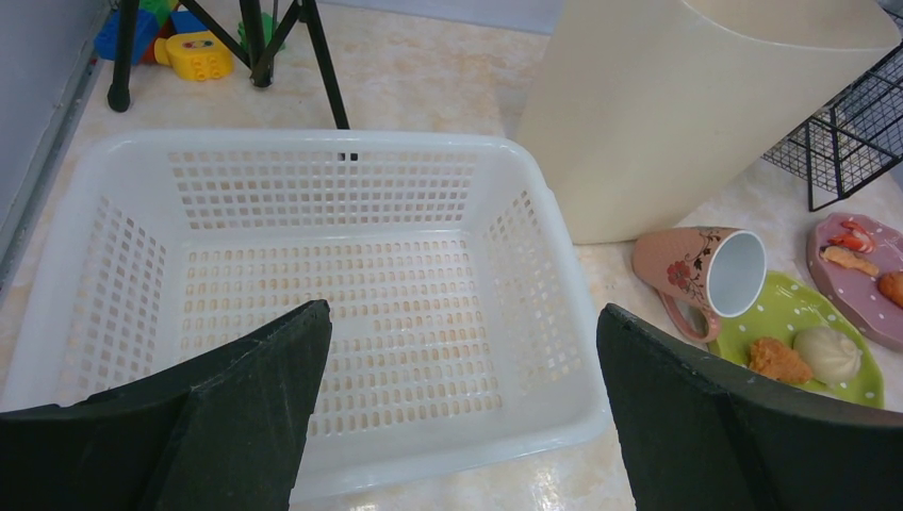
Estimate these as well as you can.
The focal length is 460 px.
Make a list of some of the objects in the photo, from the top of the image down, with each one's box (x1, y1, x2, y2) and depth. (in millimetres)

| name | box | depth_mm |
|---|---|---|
| beige cylindrical bin | [516, 0, 900, 243] | 347 |
| black tripod | [108, 0, 349, 129] | 484 |
| blue toy block | [95, 10, 160, 65] | 474 |
| yellow toy block | [153, 31, 233, 81] | 487 |
| white plastic basket | [0, 130, 610, 500] | 450 |
| pink plate | [807, 213, 903, 351] | 554 |
| brown mug | [633, 227, 767, 343] | 441 |
| fried chicken piece | [821, 246, 880, 277] | 570 |
| green plate | [709, 271, 884, 408] | 518 |
| white dumpling | [793, 327, 861, 384] | 455 |
| fried chicken piece | [750, 337, 812, 384] | 440 |

